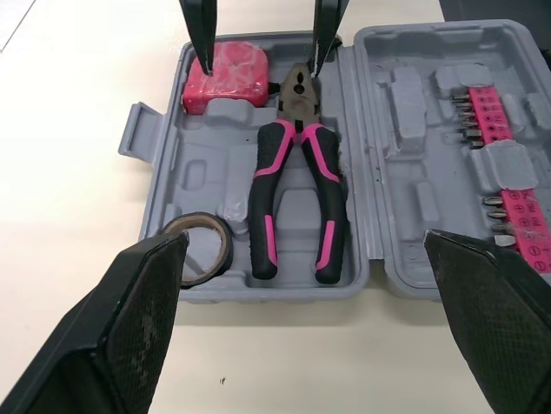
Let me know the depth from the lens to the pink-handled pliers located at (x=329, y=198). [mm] 184 mm
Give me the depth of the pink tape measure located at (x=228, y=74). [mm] 240 mm
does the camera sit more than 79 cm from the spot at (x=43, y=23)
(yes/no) No
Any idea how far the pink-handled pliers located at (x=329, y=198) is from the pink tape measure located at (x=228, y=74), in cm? 12.2 cm
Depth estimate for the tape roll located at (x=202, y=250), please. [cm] 18.7 cm
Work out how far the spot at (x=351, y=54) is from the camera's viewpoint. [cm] 23.7 cm
